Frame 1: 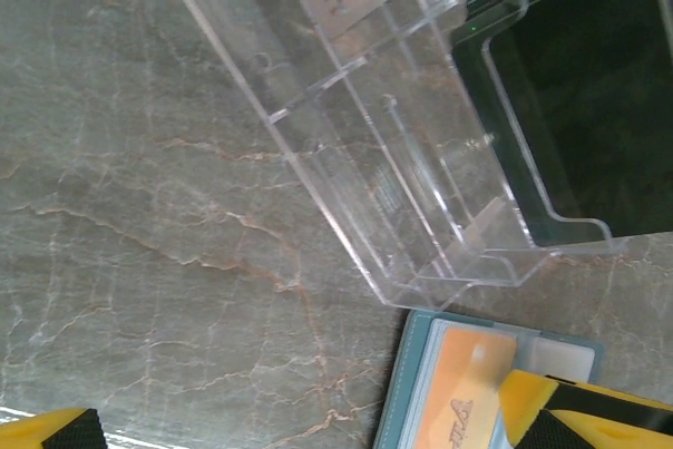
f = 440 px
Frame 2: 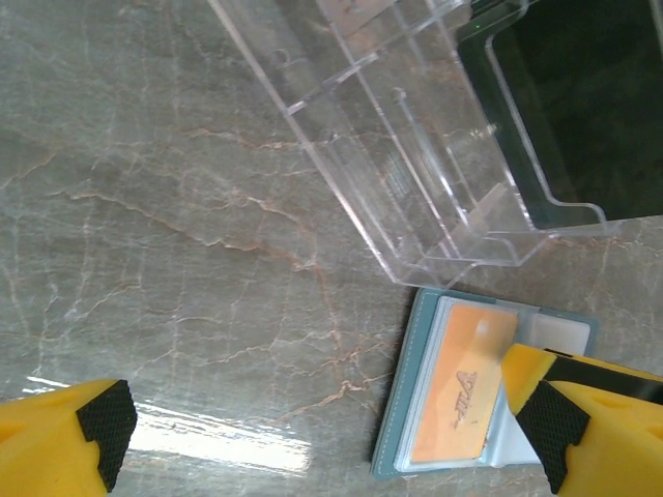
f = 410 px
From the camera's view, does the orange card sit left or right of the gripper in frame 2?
right
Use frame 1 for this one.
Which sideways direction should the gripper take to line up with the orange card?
right
